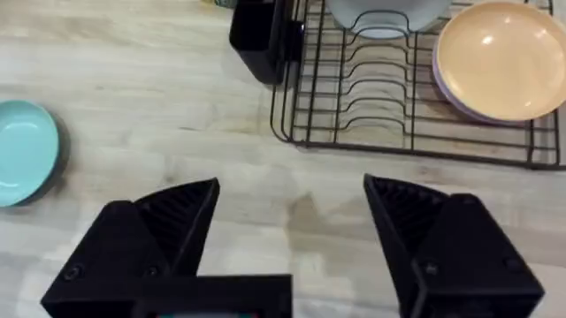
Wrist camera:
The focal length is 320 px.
Question: How far does the plate at 26,152 lie from the point of view of this shot (meters)? Round it. Reply in plain English. Write 'NOT_FOUND' for anything that's not in the picture.
Answer: 0.53 m, roughly.

Question: Could you estimate how far the point at 158,48 is from the camera (meters)? Round it. Reply in plain English.
Answer: It's roughly 0.55 m from the lens.

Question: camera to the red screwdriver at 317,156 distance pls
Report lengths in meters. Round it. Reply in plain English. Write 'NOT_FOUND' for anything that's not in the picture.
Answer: NOT_FOUND

Question: please estimate depth for the point at 527,41
Report lengths in meters. Round it. Reply in plain English.
Answer: 0.45 m.

